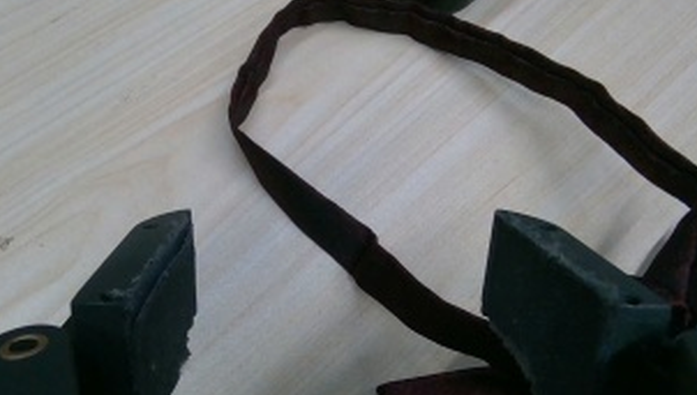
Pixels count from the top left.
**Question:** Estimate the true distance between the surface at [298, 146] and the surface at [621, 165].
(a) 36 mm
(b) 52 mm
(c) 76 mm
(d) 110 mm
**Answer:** d

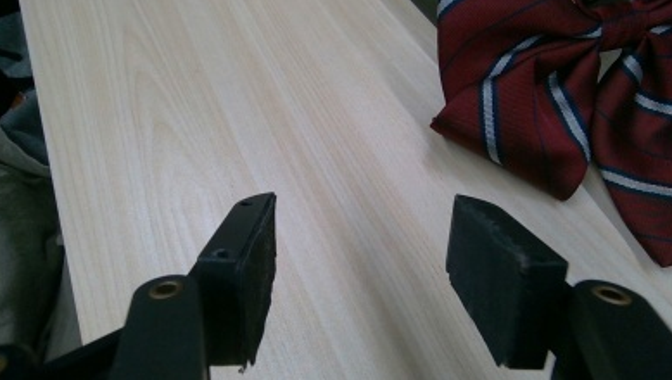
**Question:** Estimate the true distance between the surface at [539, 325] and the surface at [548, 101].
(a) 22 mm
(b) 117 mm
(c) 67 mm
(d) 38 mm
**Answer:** b

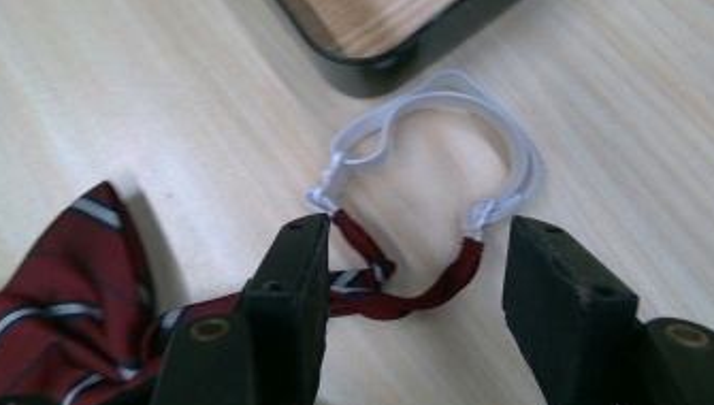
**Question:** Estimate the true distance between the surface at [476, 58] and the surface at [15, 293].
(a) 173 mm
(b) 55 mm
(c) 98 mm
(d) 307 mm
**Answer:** a

